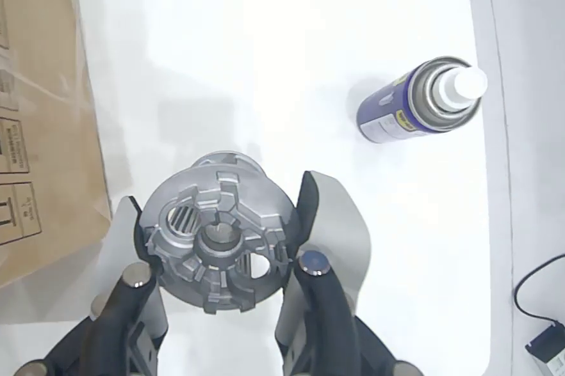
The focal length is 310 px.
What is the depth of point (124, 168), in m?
0.295
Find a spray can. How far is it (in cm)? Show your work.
Position in the image: (414, 100)
Endpoints: (407, 73), (438, 133)
Size in the image = √((438 - 407)² + (133 - 73)²) = 68 px
Real size ≈ 4.3 cm
Distance from the camera = focal length × real size / size in the image = 310 × 4.3 / 68 = 19.6 cm
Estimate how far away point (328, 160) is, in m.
0.284
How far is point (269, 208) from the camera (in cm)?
10.5
